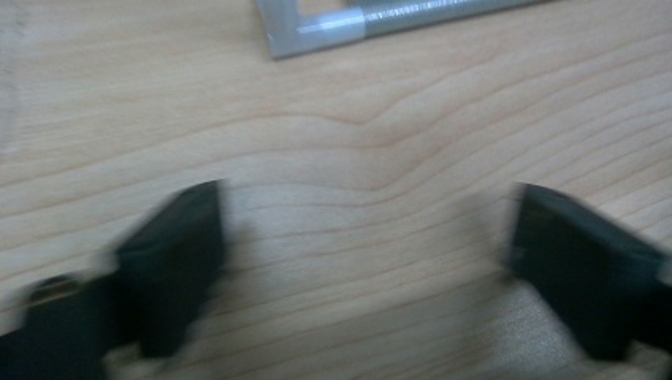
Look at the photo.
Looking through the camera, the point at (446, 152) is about 11.4 cm away.
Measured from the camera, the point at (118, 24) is 13.8 cm away.
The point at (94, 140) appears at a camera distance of 11.6 cm.
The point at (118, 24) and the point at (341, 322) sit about 14.4 cm from each other.
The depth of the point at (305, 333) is 9.2 cm.
